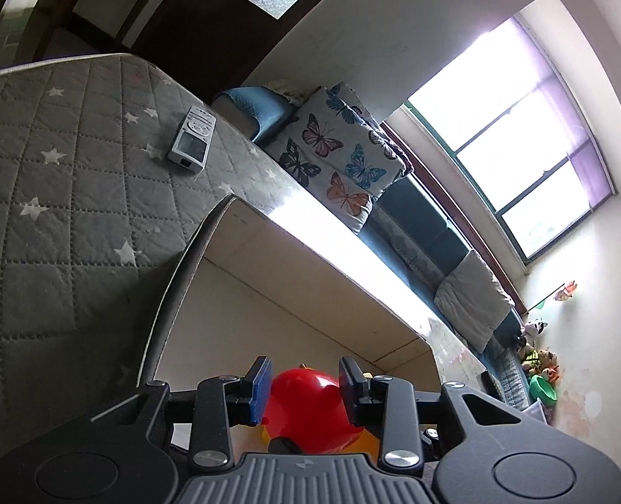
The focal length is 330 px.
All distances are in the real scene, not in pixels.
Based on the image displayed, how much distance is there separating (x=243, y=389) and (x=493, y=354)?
2.59 metres

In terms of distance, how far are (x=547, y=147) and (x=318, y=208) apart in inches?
110.94

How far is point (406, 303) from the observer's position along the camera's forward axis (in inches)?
22.52

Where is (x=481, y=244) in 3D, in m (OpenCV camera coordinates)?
(1.358, -0.090, 2.361)

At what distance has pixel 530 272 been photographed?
2642 millimetres

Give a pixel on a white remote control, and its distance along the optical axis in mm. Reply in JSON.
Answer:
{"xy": [191, 141], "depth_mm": 366}

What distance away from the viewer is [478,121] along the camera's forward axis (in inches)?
90.48

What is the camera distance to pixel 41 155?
0.670ft

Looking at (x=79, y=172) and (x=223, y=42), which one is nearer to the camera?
(x=79, y=172)

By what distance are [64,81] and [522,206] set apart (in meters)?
3.19

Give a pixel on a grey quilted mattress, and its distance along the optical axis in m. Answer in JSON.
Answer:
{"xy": [40, 196], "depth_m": 0.187}

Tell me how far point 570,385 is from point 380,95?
2328mm

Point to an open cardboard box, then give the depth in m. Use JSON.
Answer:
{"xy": [304, 284], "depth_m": 0.291}

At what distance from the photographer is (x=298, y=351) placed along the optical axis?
287 millimetres

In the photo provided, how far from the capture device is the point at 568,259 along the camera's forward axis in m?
2.31

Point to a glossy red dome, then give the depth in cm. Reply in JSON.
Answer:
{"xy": [311, 409], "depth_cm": 13.5}

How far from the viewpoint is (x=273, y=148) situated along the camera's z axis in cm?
147.7

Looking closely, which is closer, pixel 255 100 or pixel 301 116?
pixel 255 100

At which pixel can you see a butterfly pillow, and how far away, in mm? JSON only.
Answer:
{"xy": [339, 152], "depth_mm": 1534}

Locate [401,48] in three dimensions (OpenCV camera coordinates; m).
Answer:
(0.521, -1.190, 1.570)

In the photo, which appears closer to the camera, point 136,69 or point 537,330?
point 136,69

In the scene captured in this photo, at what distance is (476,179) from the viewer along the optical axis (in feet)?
8.30
